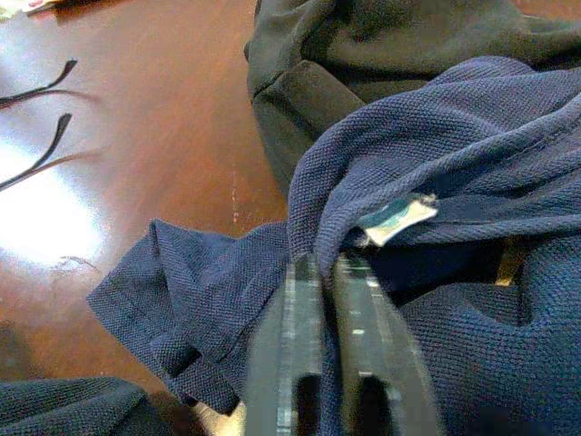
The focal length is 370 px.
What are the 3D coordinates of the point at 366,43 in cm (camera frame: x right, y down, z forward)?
(3.5, -8.5, 17.7)

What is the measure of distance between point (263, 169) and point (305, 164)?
125 millimetres

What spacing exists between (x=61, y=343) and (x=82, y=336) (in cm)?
1.1

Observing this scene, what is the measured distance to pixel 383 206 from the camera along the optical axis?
95 millimetres

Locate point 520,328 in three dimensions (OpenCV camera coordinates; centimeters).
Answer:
(5.0, 2.4, 8.0)

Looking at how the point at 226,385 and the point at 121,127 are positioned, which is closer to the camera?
the point at 226,385

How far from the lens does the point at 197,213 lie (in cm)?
22.2

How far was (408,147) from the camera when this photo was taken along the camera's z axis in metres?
0.107

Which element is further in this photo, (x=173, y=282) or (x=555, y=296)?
(x=173, y=282)

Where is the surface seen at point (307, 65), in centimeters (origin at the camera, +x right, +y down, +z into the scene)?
(0.7, -7.4, 17.7)

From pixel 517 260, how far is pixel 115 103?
0.311m

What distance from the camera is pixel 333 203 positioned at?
101 millimetres

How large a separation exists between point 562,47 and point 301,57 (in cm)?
11.7

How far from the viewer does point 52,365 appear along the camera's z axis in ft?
0.603

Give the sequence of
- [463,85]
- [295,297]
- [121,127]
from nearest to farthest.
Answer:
[295,297], [463,85], [121,127]

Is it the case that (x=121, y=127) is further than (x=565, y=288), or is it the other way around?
(x=121, y=127)

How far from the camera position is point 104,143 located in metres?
0.275

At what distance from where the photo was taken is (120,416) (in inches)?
4.23

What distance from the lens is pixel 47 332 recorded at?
0.638 ft

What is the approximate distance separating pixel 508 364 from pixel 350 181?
0.189 feet

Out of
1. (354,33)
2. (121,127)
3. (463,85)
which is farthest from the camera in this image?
(121,127)

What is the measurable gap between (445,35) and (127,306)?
0.637 ft

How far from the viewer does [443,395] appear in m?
0.083
